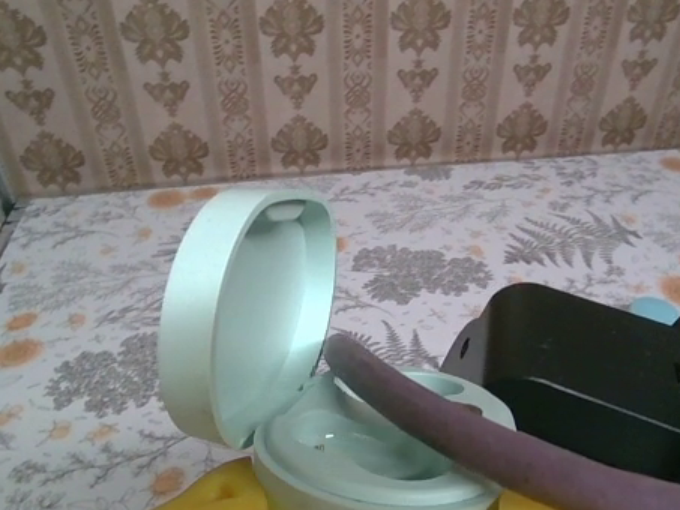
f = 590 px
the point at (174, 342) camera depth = 7 cm.
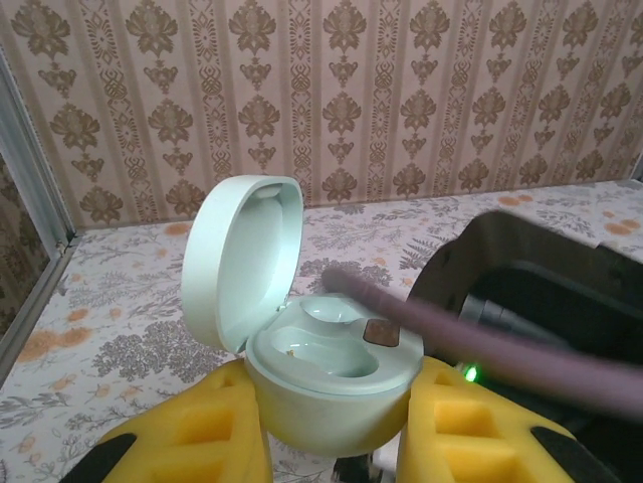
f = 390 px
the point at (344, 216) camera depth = 70 cm.
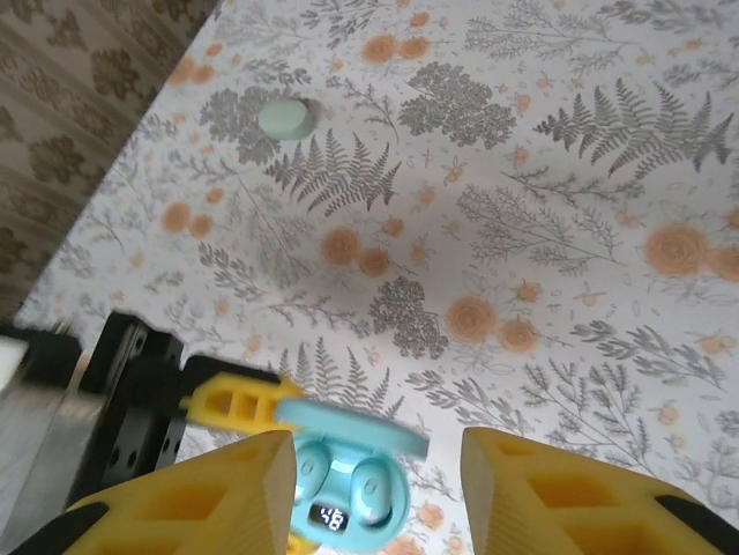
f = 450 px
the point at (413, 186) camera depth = 45 cm.
